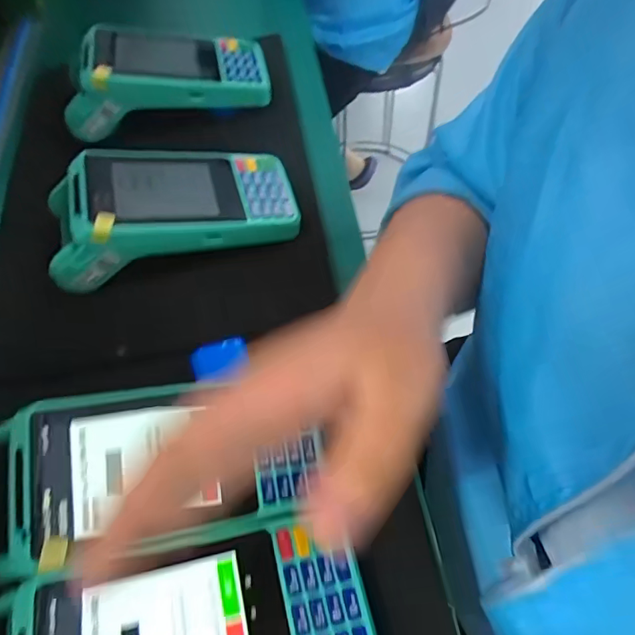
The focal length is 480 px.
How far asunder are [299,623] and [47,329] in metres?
0.277

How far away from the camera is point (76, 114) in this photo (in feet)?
1.318

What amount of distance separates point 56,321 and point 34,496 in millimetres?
190

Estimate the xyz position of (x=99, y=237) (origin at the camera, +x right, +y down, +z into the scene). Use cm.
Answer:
(-13.5, -5.0, 29.7)

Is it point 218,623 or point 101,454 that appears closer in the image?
point 218,623

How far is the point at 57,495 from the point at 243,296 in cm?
23.0

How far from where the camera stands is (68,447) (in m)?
0.227

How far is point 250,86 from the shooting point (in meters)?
0.416

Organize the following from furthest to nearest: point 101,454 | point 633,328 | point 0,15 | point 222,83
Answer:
point 0,15
point 222,83
point 101,454
point 633,328

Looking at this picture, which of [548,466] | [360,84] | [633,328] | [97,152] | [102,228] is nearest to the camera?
[633,328]

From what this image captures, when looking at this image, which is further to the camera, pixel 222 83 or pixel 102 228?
pixel 222 83

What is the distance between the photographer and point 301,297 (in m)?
0.428

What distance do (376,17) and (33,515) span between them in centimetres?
92.6

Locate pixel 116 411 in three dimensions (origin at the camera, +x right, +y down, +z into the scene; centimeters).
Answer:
(-10.0, 4.7, 23.8)

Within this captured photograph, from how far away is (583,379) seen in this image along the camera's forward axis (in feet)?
0.610

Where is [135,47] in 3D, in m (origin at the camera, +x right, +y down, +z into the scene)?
(-0.165, -0.245, 0.434)

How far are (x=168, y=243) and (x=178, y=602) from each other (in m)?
0.210

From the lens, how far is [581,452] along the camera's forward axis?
181 millimetres

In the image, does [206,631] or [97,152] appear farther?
[97,152]

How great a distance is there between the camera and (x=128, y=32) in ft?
1.386

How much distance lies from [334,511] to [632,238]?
0.143 meters

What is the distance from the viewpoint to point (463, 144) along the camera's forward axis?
30.8cm

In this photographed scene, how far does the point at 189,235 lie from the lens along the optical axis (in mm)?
320
